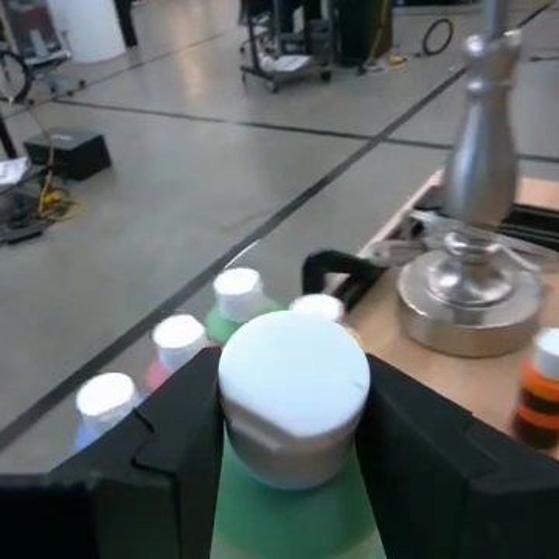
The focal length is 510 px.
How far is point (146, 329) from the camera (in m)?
1.880
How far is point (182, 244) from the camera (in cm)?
236.0
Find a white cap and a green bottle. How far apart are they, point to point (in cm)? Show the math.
White cap: at (292, 364), depth ≈ 8.2 cm
Green bottle: at (244, 303), depth ≈ 29.1 cm
Difference in the image plane ≈ 0.6 cm
Depth difference = 29.1 - 8.2 = 20.9 cm
Total distance = sqrt(difference in the image plane^2 + depth difference^2) = sqrt(0.6^2 + 20.9^2) = 20.9 cm
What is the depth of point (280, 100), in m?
3.829
